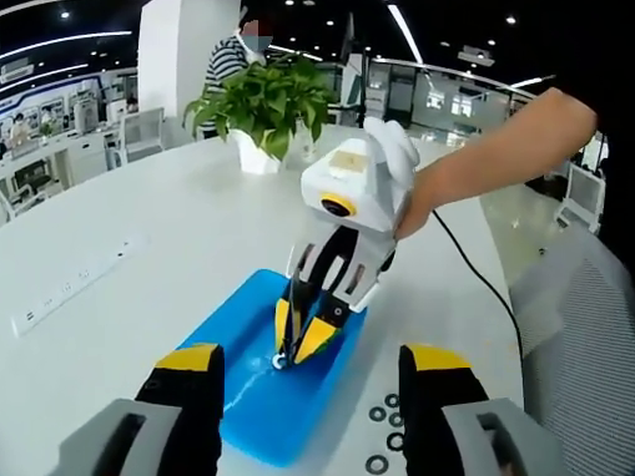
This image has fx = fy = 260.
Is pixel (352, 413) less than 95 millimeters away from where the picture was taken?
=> Nope
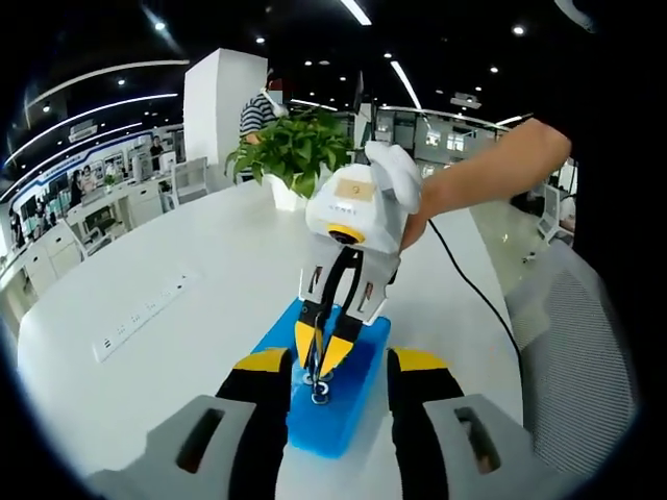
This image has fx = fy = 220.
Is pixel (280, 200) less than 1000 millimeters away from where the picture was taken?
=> Yep
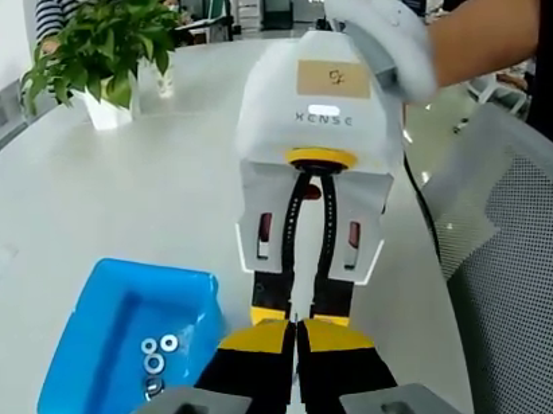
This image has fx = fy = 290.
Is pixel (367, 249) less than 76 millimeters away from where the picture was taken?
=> Nope
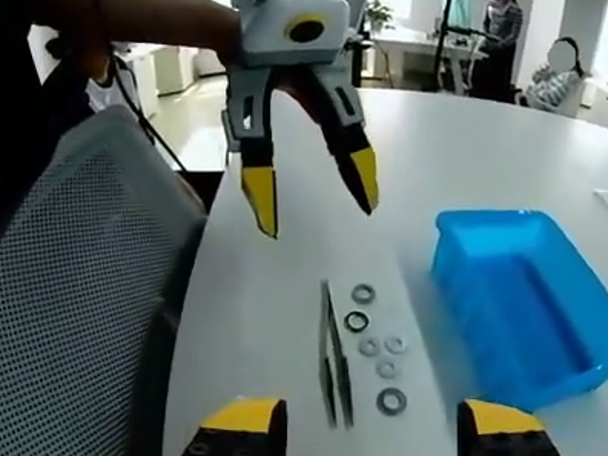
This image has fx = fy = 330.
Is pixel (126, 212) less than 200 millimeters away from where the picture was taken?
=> Nope
